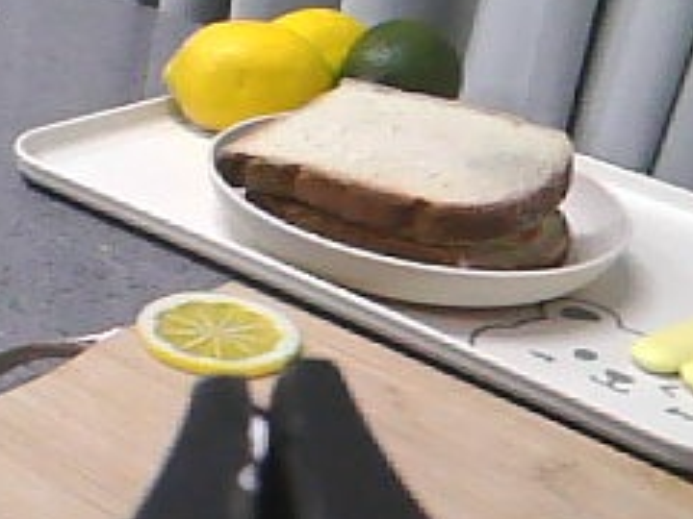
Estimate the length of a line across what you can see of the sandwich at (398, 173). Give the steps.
Physical size ≈ 14.8 cm
Edge pixels: (233, 138), (560, 207)
Size in pixels = √((560 − 233)² + (207 − 138)²) = 334 px
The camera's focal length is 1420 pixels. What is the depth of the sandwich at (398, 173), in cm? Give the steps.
Depth = focal length × physical size / size in pixels = 1420 × 14.8 / 334 = 62.9 cm
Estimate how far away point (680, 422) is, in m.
0.52
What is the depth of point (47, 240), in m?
0.61
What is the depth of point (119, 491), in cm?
40.9
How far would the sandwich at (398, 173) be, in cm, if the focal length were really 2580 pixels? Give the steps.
Depth = focal length × physical size / size in pixels = 2580 × 14.8 / 334 = 114.3 cm
